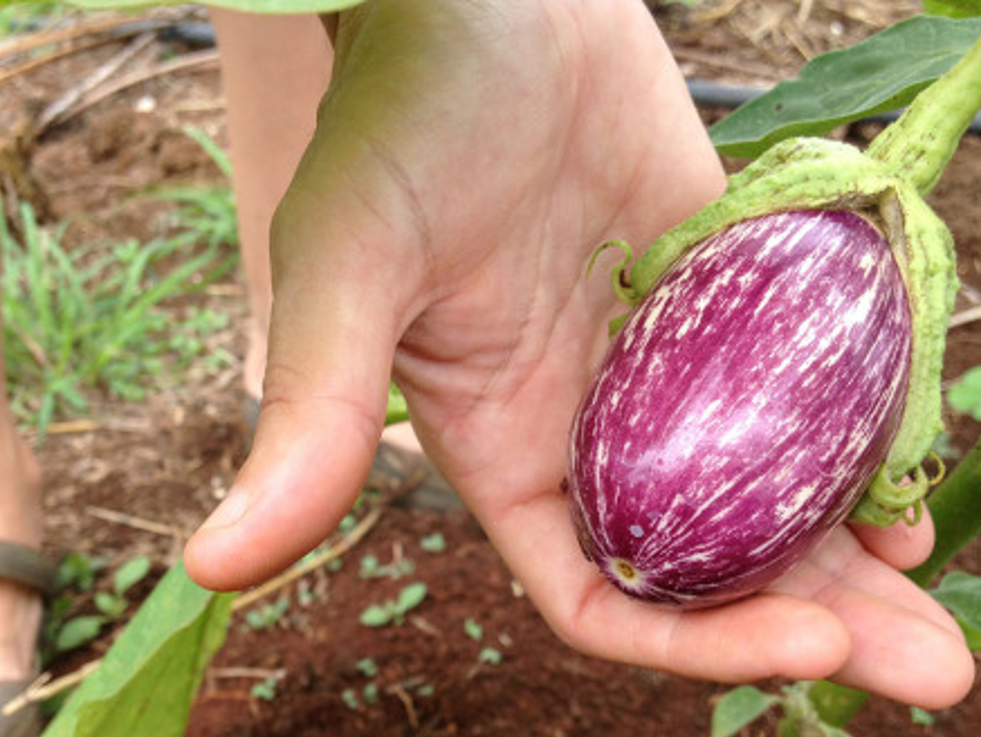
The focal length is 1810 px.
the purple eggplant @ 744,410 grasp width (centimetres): 6.8
